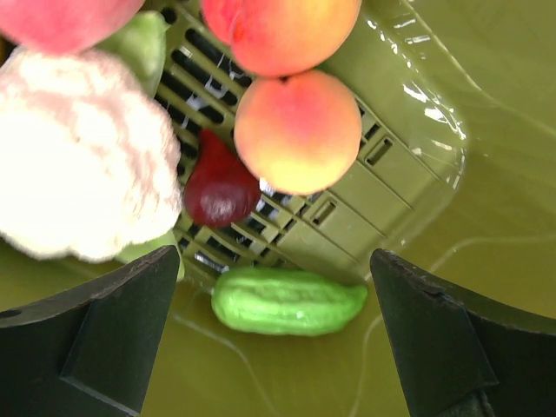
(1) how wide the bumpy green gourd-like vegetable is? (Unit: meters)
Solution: About 0.049 m
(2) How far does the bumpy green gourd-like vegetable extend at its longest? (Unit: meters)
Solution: About 0.124 m
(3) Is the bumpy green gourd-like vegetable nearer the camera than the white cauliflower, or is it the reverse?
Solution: The white cauliflower
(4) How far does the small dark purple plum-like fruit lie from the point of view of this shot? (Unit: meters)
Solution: About 0.209 m
